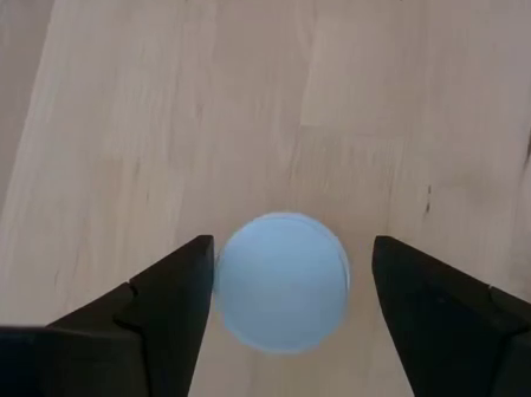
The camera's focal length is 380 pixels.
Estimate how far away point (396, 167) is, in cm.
16.5
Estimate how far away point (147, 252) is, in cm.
17.7
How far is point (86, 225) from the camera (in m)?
0.183
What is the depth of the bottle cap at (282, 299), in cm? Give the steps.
Real size ≈ 3.8 cm
Opposite edges: (282, 213), (282, 352)
Size in the image = 352 - 213 = 139 px
Depth = focal length * real size / size in the image = 380 * 3.8 / 139 = 10.4 cm
